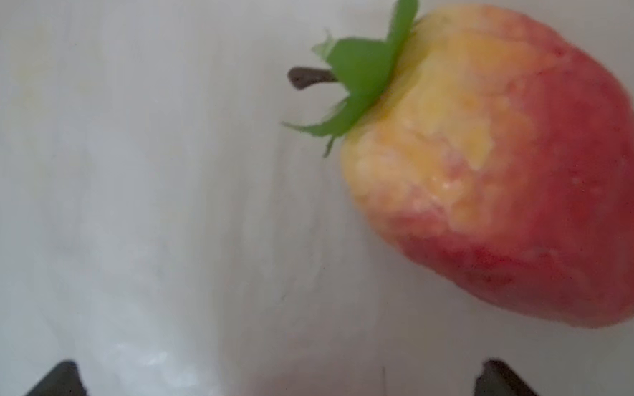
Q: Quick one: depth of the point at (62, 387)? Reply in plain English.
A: The camera is separated from the point at (62, 387) by 8.9 cm.
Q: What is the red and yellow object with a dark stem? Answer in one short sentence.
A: It looks like an artificial fruit, possibly a strawberry.
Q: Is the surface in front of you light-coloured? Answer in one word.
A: Yes
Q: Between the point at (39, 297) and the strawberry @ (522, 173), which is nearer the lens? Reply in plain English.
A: Of the two, the strawberry @ (522, 173) and the point at (39, 297), the one nearest the camera is the strawberry @ (522, 173).
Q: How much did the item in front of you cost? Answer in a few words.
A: Can't tell from the photo.
